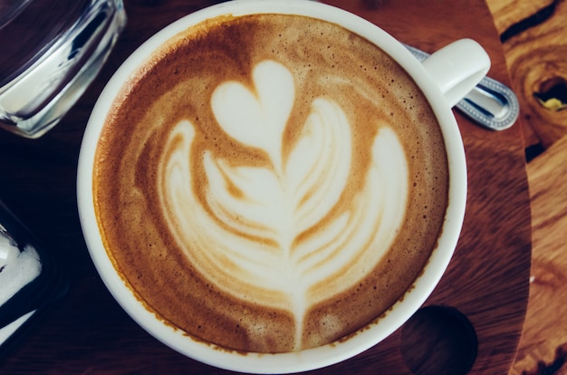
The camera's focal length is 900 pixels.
How far would I have to move to get from the cup handle seen at (x=457, y=68) to pixel (x=164, y=284) in a straight line? 9.9 cm
Tell me how far into the scene the cup handle sits, measured from the camera. 24.7 cm
I want to know how far pixel (x=274, y=110) is from the camera. 25.0 cm
